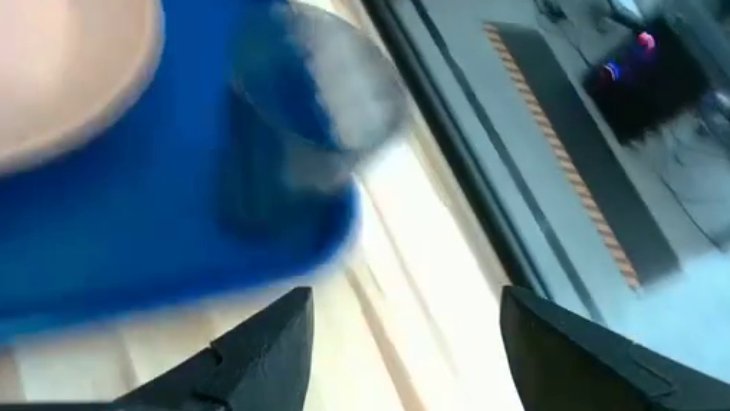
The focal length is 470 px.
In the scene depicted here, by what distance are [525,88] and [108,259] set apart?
2.291 meters

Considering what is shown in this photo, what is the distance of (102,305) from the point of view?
0.224 m

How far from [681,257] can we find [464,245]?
92.68 inches

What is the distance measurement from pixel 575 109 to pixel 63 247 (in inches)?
99.96

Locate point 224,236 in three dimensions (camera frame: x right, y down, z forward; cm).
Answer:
(-8.4, 1.9, 27.8)

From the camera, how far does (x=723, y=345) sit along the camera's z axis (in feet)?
6.663

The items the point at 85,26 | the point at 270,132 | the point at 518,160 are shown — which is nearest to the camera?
the point at 270,132

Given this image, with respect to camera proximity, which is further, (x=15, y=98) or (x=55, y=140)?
(x=15, y=98)

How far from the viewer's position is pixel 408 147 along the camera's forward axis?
39.5cm

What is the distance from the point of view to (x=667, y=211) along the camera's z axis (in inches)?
92.85

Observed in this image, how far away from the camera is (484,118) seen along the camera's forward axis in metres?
1.975

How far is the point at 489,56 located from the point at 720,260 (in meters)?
1.615

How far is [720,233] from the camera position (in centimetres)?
251.7

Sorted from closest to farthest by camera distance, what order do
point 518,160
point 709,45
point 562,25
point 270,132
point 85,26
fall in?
point 270,132
point 85,26
point 518,160
point 709,45
point 562,25

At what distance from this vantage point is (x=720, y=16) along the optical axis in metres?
2.461

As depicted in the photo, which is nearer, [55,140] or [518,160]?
[55,140]

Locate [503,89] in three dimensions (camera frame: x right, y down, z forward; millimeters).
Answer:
(639, -532, 2161)

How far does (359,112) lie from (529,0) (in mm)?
2946

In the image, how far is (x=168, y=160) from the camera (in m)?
0.285

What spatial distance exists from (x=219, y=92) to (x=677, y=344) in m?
2.184

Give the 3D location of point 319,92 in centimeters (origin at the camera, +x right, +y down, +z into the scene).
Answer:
(-2.3, -5.8, 24.4)

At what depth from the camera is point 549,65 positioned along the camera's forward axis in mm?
2497
